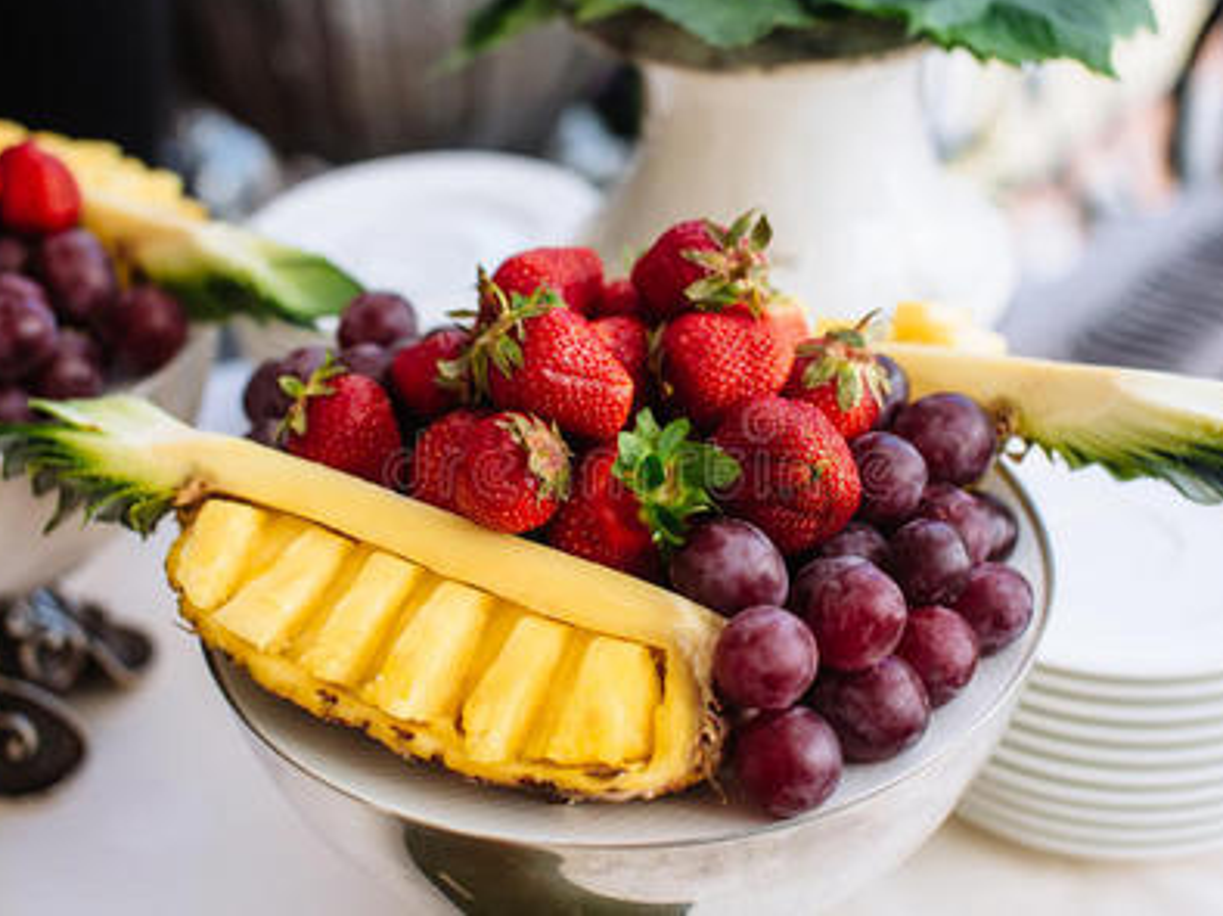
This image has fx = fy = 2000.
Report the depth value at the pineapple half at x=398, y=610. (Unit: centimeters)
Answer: About 56.5 cm.
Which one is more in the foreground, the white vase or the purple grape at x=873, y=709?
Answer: The purple grape.
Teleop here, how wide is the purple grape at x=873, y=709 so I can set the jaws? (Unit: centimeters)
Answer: About 2.6 cm.
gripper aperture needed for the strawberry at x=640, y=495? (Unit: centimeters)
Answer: About 3.5 cm.
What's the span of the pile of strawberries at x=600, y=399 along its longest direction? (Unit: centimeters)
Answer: About 19.0 cm.
